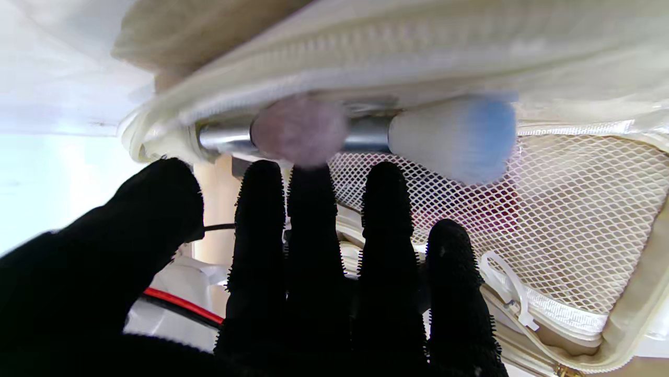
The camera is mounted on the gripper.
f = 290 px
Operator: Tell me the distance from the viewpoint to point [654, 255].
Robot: 12.7 cm
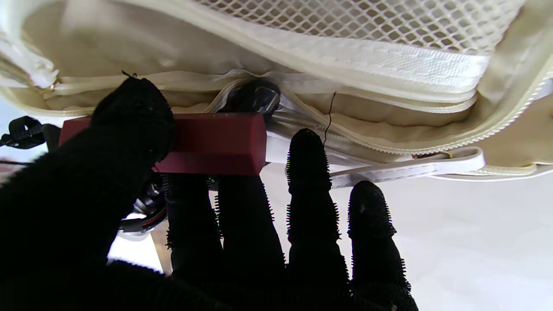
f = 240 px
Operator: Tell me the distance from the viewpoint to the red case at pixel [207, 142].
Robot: 10.0 cm
